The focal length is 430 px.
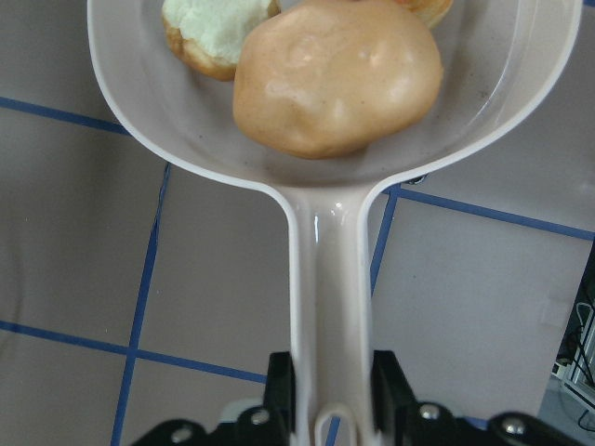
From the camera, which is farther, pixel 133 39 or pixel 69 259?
pixel 69 259

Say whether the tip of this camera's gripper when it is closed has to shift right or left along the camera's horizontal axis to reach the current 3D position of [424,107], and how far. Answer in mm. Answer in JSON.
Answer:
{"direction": "right", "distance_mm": 48}

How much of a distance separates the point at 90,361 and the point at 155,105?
380mm

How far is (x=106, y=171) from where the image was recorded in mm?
452

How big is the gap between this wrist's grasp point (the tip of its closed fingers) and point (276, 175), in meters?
0.102

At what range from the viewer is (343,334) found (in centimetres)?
15.4

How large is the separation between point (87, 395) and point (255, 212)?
0.934ft

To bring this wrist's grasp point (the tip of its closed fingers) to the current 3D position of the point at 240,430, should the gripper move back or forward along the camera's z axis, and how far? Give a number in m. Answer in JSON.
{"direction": "back", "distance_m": 0.052}

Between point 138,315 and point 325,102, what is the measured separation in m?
0.371

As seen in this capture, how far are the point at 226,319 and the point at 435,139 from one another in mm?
337

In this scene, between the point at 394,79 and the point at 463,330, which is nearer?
the point at 394,79

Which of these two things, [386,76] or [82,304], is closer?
[386,76]

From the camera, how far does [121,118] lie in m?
0.189

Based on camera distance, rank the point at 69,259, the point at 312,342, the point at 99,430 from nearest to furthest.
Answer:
the point at 312,342, the point at 69,259, the point at 99,430

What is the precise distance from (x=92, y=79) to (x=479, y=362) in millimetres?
513

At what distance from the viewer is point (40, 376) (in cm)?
48.5

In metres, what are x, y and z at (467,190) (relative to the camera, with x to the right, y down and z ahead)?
(0.178, -0.035, 0.460)

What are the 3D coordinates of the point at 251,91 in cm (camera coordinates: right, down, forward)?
(-2.3, -6.2, 20.5)

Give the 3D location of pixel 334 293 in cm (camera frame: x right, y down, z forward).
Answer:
(1.3, 2.6, 15.8)

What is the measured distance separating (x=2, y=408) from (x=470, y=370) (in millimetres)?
534

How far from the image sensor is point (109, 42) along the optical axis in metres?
0.202

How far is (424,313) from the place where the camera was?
0.477 metres

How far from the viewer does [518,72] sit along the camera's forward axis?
199mm

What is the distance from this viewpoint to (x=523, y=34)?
20.2cm

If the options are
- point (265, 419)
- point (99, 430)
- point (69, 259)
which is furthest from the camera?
point (99, 430)

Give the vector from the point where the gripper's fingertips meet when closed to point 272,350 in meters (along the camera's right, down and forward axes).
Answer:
(-0.041, 0.085, 0.324)

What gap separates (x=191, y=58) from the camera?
0.724 feet
